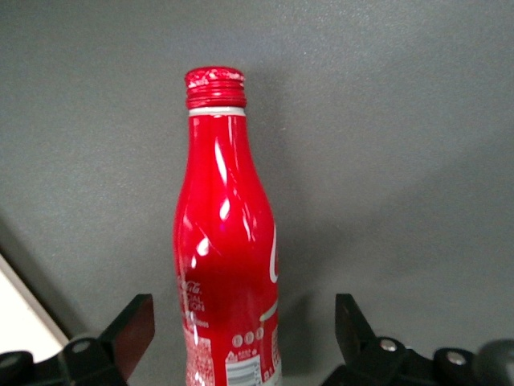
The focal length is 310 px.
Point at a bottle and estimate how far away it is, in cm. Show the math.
Pixel: (223, 227)
Edges: (174, 229), (274, 225)
Apparent span = √((274 - 174)² + (229 - 225)²) = 100 px
True span ≈ 4.7 cm
Distance from the camera = focal length · true span / apparent span = 310 · 4.7 / 100 = 14.6 cm
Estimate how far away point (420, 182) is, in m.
0.174
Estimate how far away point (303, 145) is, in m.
0.174
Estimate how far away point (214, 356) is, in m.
0.141
